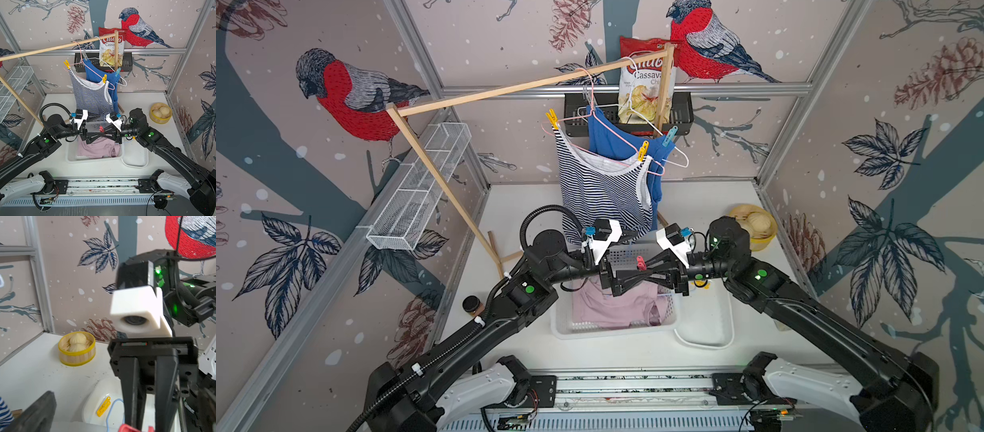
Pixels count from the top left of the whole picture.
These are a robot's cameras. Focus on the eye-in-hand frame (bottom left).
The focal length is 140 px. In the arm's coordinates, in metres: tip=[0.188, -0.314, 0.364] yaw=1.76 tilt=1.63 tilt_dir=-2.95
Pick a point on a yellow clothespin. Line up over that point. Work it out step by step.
Yellow clothespin: pixel (103, 406)
Going straight down, the gripper lands at: (123, 431)
Gap right in the image ≈ -0.055 m
Gap up in the image ≈ 0.235 m
Image right, in the arm's axes = (cos(yaw), sin(yaw)) = (cos(1.76), sin(1.76)) = (-0.188, 0.982)
Image up, in the arm's axes = (-sin(yaw), cos(yaw)) = (-0.982, -0.188)
Move = gap right * image right + gap up * image up = -0.055 * (-0.188, 0.982) + 0.235 * (-0.982, -0.188) = (-0.220, -0.098) m
Target = tip + move = (0.188, -0.314) + (-0.220, -0.098) = (-0.032, -0.412) m
Distance to move = sqrt((-0.220)^2 + (-0.098)^2) = 0.241 m
Lined up to begin with (within 0.02 m)? 0.241 >= 0.02, so no
